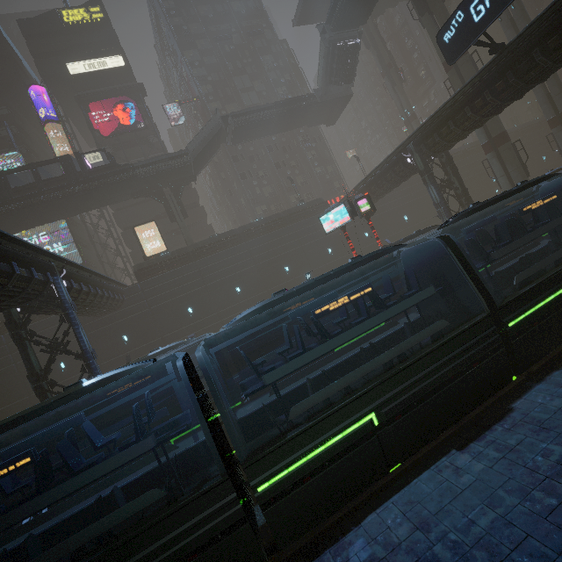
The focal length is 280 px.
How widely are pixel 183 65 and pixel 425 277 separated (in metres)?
53.3

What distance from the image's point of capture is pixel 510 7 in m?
29.7

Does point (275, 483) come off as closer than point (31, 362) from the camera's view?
Yes

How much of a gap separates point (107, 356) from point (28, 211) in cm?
1706

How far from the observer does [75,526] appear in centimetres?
734

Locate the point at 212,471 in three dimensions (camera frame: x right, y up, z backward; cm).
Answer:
(-194, -537, -790)

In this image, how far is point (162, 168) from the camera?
31.8m

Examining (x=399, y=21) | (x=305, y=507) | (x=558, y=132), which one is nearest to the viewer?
(x=305, y=507)

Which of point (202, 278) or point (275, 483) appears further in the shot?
point (202, 278)

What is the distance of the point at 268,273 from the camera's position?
32281mm

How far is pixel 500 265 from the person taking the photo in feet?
38.9

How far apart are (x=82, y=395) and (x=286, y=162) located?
45157 mm

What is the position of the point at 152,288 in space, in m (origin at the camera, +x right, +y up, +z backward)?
(-13.23, -0.77, -28.89)

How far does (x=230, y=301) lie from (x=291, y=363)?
24.6 m

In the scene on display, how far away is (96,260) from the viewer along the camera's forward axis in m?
41.1

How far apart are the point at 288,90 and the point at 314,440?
54412 millimetres

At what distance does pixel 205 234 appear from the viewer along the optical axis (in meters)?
41.7

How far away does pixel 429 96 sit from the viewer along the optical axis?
198ft

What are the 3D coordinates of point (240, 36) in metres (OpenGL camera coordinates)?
(-7.03, 42.13, -48.41)

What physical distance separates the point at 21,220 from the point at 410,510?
39922mm

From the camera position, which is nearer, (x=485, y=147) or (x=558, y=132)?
(x=485, y=147)

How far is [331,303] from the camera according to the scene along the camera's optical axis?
736cm

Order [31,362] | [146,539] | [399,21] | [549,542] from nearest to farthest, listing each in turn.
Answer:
[549,542]
[146,539]
[31,362]
[399,21]
